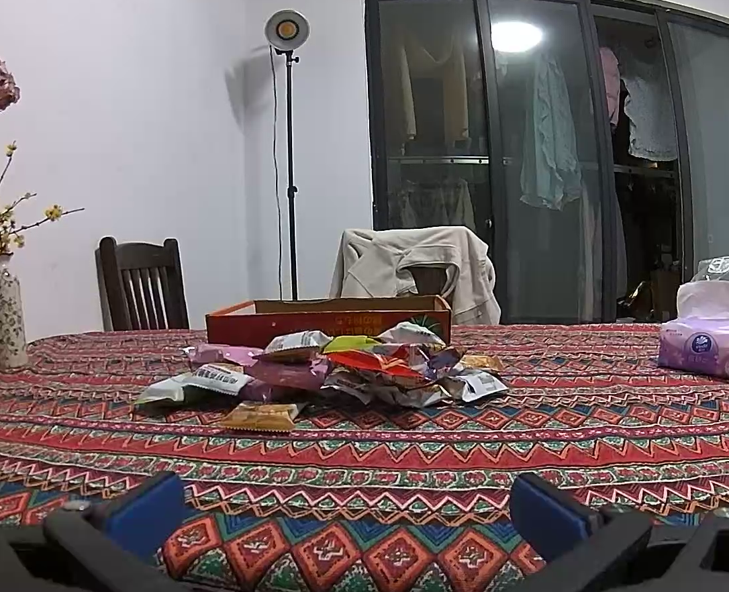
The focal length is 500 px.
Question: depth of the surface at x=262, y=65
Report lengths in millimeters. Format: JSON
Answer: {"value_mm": 2219}

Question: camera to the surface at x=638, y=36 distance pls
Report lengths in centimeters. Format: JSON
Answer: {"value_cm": 231.8}

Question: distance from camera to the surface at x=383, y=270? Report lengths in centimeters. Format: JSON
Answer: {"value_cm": 161.3}

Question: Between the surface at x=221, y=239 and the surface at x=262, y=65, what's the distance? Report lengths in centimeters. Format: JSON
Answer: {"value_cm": 93.4}

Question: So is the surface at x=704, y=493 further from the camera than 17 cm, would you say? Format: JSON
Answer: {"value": true}

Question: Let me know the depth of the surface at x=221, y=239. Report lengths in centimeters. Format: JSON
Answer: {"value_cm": 198.3}

